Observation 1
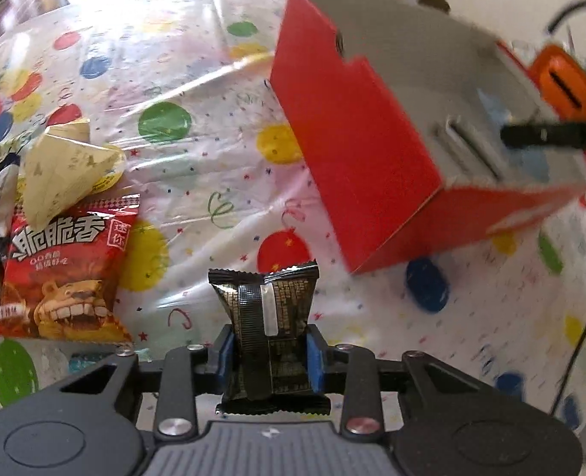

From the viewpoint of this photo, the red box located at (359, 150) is 18cm away.
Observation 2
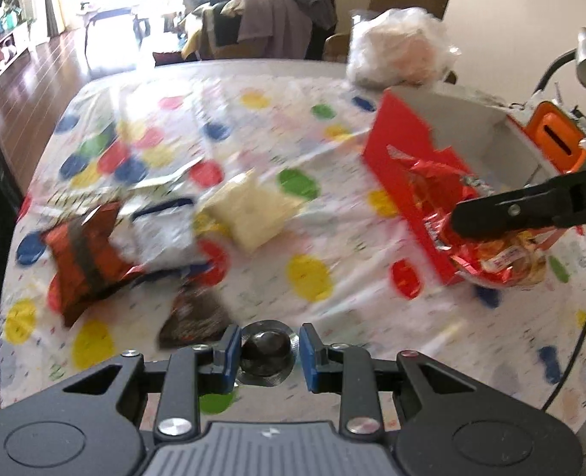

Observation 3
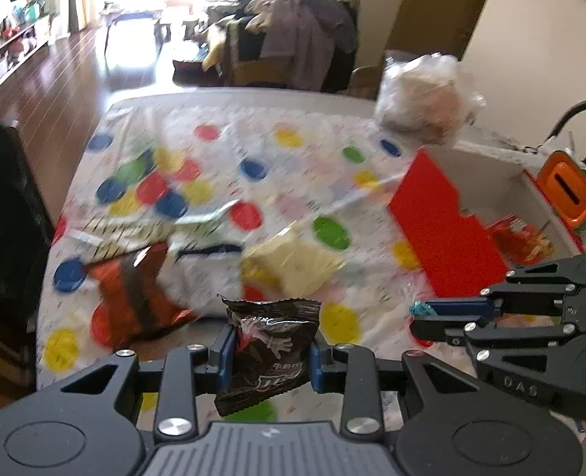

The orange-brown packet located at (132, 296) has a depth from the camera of 22cm.
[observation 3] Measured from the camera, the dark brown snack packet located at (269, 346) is 12cm away.
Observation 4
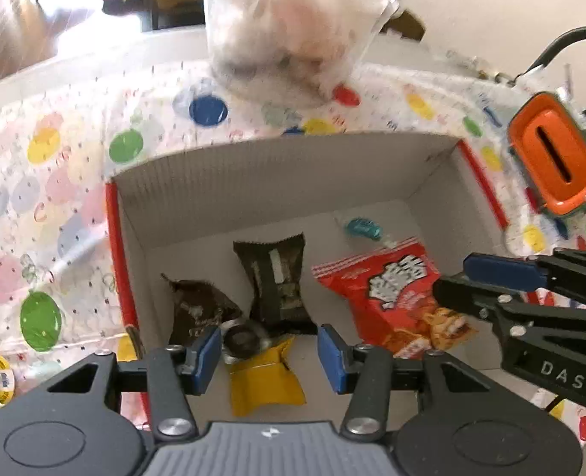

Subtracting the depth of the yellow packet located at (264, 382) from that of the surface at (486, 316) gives -8cm.
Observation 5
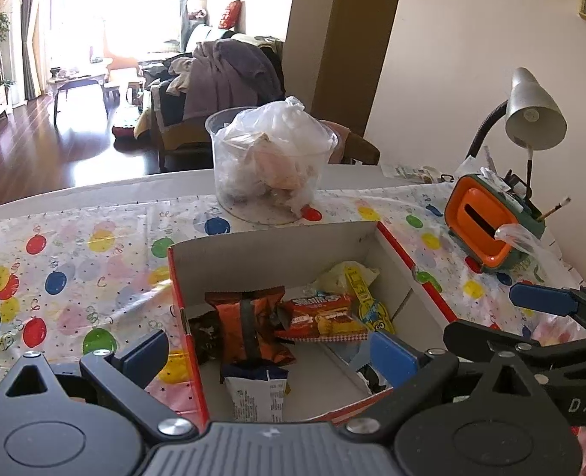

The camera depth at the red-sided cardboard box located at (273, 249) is 39cm.
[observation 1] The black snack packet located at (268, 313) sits 14cm from the camera.
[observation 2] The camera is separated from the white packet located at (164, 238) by 25cm.
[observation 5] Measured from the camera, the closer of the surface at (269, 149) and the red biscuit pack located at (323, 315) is the red biscuit pack located at (323, 315).
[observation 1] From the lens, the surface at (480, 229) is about 21cm away.
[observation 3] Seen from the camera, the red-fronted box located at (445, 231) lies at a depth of 34cm.
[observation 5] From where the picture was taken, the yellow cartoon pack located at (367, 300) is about 42cm away.
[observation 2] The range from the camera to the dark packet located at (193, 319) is 21cm.
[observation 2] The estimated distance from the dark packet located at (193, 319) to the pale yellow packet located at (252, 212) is 9cm.
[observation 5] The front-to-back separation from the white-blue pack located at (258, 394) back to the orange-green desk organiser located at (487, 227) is 26cm.
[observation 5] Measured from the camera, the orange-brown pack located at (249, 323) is 31cm away.
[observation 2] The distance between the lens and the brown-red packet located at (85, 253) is 20cm.
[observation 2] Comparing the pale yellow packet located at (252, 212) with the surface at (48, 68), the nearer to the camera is the pale yellow packet located at (252, 212).
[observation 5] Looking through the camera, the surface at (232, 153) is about 50cm away.
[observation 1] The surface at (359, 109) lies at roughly 17cm from the camera.
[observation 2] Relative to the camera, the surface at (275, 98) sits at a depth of 48cm.
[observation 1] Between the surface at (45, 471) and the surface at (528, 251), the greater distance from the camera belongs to the surface at (528, 251).
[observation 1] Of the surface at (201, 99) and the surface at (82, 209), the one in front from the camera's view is the surface at (82, 209).
